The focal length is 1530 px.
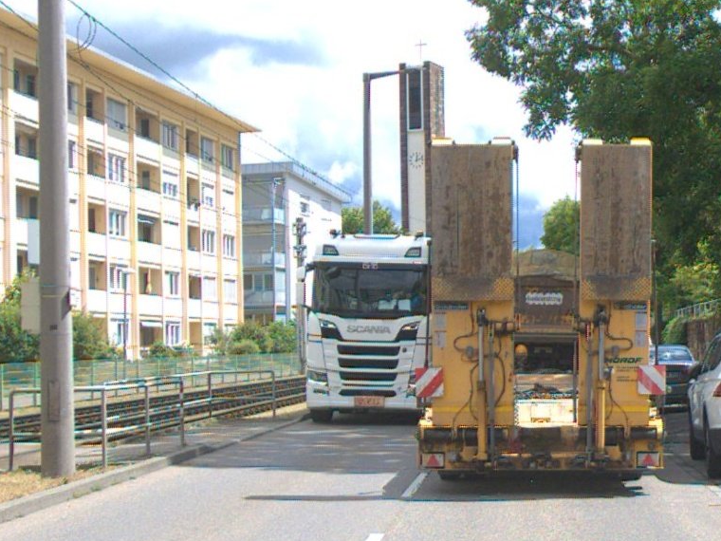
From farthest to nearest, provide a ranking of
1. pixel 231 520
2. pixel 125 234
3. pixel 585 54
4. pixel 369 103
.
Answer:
pixel 125 234 > pixel 369 103 > pixel 585 54 > pixel 231 520

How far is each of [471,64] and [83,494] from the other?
1921cm

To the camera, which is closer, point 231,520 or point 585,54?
point 231,520

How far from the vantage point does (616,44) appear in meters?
30.5

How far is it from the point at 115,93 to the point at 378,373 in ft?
173

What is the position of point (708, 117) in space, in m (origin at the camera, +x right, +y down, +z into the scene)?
(6.16, -2.61, 26.84)

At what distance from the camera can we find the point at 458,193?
15.2 metres

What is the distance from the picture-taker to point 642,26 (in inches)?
1339

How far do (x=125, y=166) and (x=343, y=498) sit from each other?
2643 inches

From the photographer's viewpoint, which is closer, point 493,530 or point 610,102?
point 493,530

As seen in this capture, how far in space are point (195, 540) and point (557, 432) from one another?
4497 mm

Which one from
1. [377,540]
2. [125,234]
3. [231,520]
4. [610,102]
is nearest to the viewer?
[377,540]

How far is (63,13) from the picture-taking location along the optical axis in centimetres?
1749

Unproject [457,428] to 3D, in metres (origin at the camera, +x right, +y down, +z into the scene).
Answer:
(0.97, 1.51, 15.34)

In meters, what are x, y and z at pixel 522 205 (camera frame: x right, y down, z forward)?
(1.63, -0.63, 15.49)

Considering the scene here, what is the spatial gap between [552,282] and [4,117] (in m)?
45.9

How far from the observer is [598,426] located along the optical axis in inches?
596

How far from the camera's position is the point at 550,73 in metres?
31.0

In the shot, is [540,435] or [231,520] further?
[540,435]

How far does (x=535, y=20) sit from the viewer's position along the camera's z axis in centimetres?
3320

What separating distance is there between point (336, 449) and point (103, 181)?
56.4m

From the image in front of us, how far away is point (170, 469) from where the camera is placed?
19244 millimetres

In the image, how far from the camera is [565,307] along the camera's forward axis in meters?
26.2
